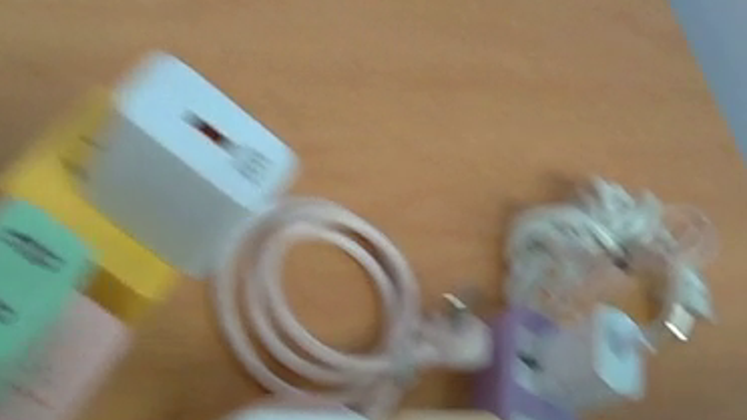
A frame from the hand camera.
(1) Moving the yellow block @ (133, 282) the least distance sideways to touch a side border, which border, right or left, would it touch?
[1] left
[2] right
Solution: 1
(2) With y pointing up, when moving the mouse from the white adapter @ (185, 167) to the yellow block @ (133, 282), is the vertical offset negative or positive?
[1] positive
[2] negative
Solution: 2
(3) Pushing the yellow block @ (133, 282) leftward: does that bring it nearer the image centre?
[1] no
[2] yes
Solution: 1
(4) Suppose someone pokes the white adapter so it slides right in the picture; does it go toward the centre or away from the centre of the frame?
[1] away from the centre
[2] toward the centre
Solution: 2
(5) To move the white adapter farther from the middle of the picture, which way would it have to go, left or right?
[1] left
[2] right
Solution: 1
